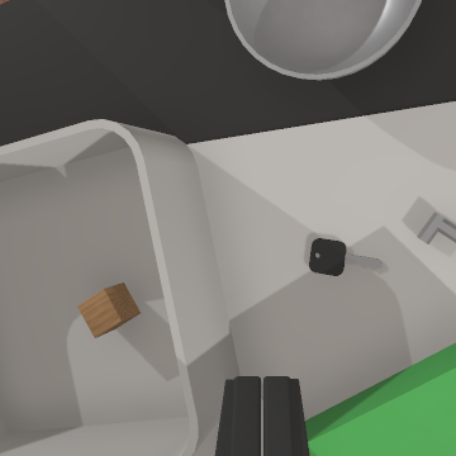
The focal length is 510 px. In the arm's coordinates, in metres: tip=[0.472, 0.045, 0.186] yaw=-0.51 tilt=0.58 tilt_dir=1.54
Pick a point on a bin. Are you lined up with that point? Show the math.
Bin: at (17, 286)
Spot straight below the gripper: (359, 269)
Offset right in the image ~ -0.301 m
Offset up in the image ~ -0.027 m
Image right, in the arm's axes = (cos(yaw), sin(yaw)) = (cos(-0.51), sin(-0.51)) = (0.873, -0.488)
Image up, in the arm's axes = (-sin(yaw), cos(yaw)) = (0.488, 0.873)
Move = offset right * image right + offset up * image up = -0.301 * (0.873, -0.488) + (-0.027) * (0.488, 0.873) = (-0.276, 0.123) m
Goal = tip + move = (0.472, 0.045) + (-0.276, 0.123) = (0.196, 0.168) m
Length of the move = sqrt((-0.276)**2 + 0.123**2) = 0.302 m
Lined up (within 0.02 m)? 0.302 >= 0.02, so no
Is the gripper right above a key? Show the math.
Key: at (336, 257)
Spot straight below the gripper: (359, 269)
Offset right in the image ~ -0.017 m
Offset up in the image ~ 0.009 m
Image right, in the arm's axes = (cos(yaw), sin(yaw)) = (cos(-0.51), sin(-0.51)) = (0.873, -0.488)
Image up, in the arm's axes = (-sin(yaw), cos(yaw)) = (0.488, 0.873)
Move = offset right * image right + offset up * image up = -0.017 * (0.873, -0.488) + 0.009 * (0.488, 0.873) = (-0.010, 0.016) m
Goal = tip + move = (0.472, 0.045) + (-0.010, 0.016) = (0.462, 0.061) m
Length of the move = sqrt((-0.010)**2 + 0.016**2) = 0.019 m
Lined up (within 0.02 m)? 0.019 < 0.02, so yes
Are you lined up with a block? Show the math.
Block: at (437, 408)
Spot straight below the gripper: (359, 269)
Offset right in the image ~ 0.054 m
Offset up in the image ~ -0.078 m
Image right, in the arm's axes = (cos(yaw), sin(yaw)) = (cos(-0.51), sin(-0.51)) = (0.873, -0.488)
Image up, in the arm's axes = (-sin(yaw), cos(yaw)) = (0.488, 0.873)
Move = offset right * image right + offset up * image up = 0.054 * (0.873, -0.488) + (-0.078) * (0.488, 0.873) = (0.009, -0.094) m
Goal = tip + move = (0.472, 0.045) + (0.009, -0.094) = (0.481, -0.049) m
Length of the move = sqrt(0.009**2 + (-0.094)**2) = 0.094 m
Lined up (within 0.02 m)? 0.094 >= 0.02, so no
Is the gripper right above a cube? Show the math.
Cube: at (108, 309)
Spot straight below the gripper: (359, 269)
Offset right in the image ~ -0.189 m
Offset up in the image ~ -0.033 m
Image right, in the arm's axes = (cos(yaw), sin(yaw)) = (cos(-0.51), sin(-0.51)) = (0.873, -0.488)
Image up, in the arm's axes = (-sin(yaw), cos(yaw)) = (0.488, 0.873)
Move = offset right * image right + offset up * image up = -0.189 * (0.873, -0.488) + (-0.033) * (0.488, 0.873) = (-0.181, 0.063) m
Goal = tip + move = (0.472, 0.045) + (-0.181, 0.063) = (0.291, 0.108) m
Length of the move = sqrt((-0.181)**2 + 0.063**2) = 0.192 m
Lined up (within 0.02 m)? 0.192 >= 0.02, so no
